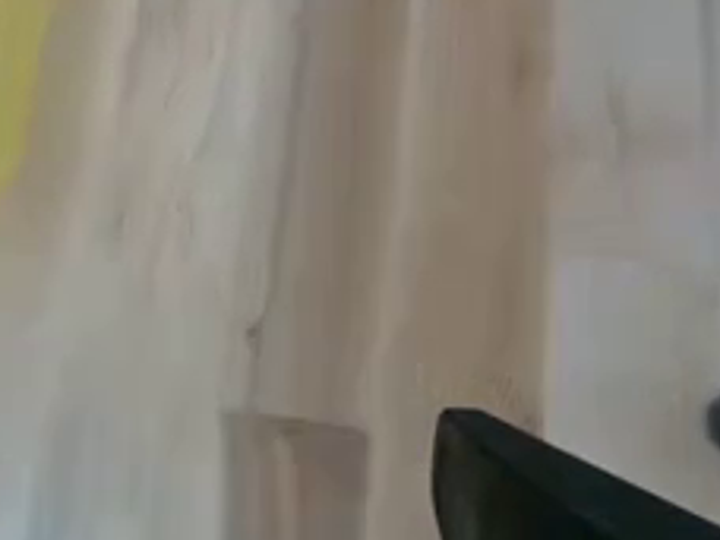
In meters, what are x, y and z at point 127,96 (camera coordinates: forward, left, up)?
(0.318, 0.073, 0.055)

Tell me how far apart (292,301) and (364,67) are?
8.2cm

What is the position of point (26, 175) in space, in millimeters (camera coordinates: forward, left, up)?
(303, 102, 30)

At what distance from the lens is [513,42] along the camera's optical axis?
336 millimetres

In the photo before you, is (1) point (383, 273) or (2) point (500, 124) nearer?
(1) point (383, 273)

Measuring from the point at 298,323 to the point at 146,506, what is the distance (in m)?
0.066

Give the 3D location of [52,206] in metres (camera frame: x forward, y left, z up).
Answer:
(0.300, 0.093, 0.019)

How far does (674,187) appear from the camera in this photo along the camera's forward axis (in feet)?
1.046

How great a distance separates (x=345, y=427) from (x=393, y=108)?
0.101 metres

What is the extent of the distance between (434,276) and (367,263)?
19 millimetres

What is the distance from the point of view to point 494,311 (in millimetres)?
298

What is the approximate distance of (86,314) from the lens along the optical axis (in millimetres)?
287

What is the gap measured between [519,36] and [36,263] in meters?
0.165

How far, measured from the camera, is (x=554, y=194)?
0.315 meters

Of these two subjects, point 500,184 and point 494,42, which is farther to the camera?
point 494,42

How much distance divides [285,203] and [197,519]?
96 millimetres

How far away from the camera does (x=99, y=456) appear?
27.1 cm

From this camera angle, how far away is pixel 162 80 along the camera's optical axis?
0.321 meters

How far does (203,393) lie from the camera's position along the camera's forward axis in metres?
0.281

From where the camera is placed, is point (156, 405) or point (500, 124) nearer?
point (156, 405)

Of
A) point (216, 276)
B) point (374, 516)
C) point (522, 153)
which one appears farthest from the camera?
point (522, 153)

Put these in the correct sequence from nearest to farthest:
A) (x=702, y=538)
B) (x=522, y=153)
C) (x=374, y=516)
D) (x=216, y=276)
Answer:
(x=702, y=538) → (x=374, y=516) → (x=216, y=276) → (x=522, y=153)

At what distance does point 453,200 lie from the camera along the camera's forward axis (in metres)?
0.311
